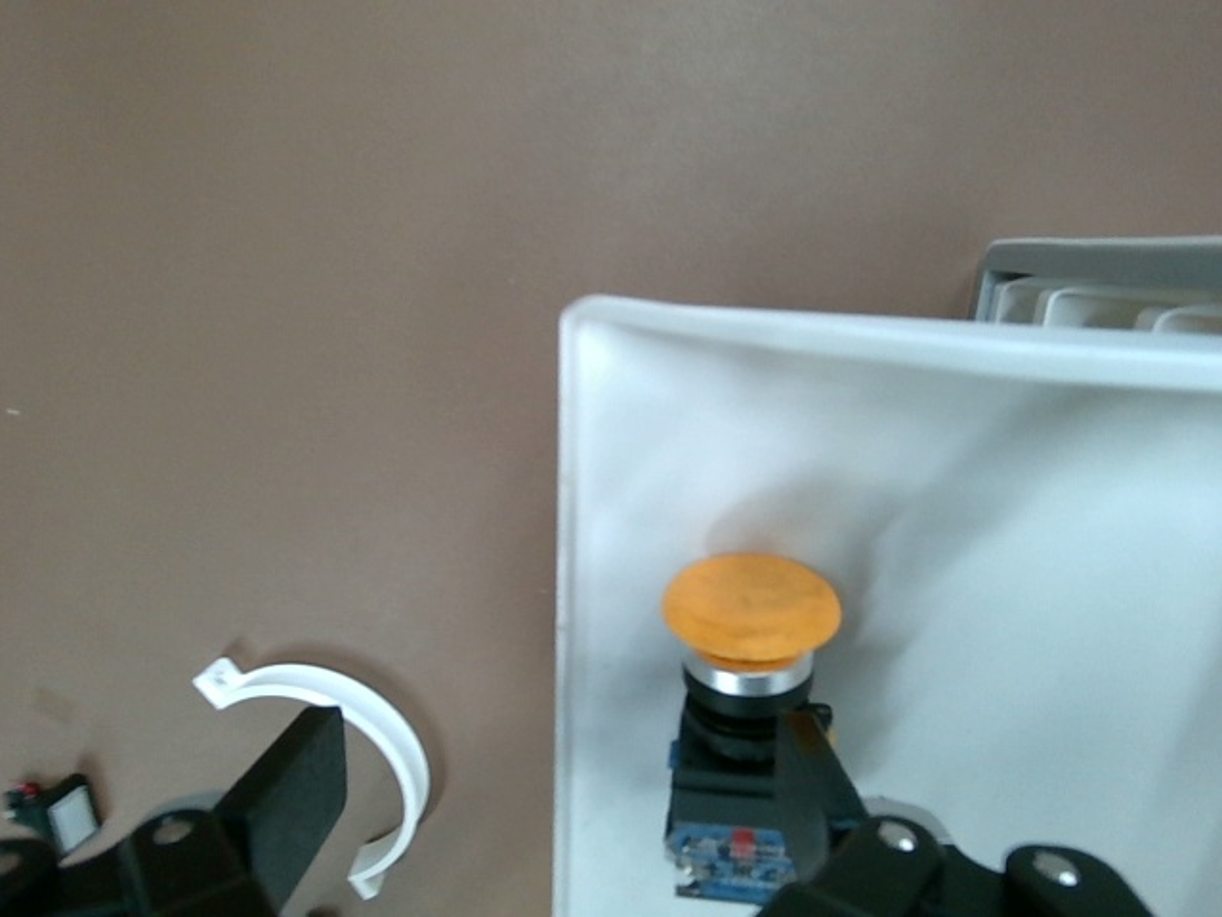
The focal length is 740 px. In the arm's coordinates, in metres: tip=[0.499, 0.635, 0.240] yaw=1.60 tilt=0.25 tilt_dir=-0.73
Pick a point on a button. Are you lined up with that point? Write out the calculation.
Button: pixel (751, 660)
Where the gripper would land: (593, 657)
Gap right in the picture: about 0.039 m
Gap up in the picture: about 0.011 m
Picture right, in the arm's axes = (cos(yaw), sin(yaw)) = (cos(1.60), sin(1.60)) = (-0.029, 1.000)
Picture up, in the arm's axes = (-sin(yaw), cos(yaw)) = (-1.000, -0.029)
Move = gap right * picture right + gap up * picture up = 0.039 * (-0.029, 1.000) + 0.011 * (-1.000, -0.029) = (-0.012, 0.039) m
New position = tip + move = (0.499, 0.635) + (-0.012, 0.039) = (0.487, 0.674) m
Length of the move = sqrt((-0.012)^2 + 0.039^2) = 0.041 m
Lined up (within 0.02 m)? 0.041 >= 0.02, so no
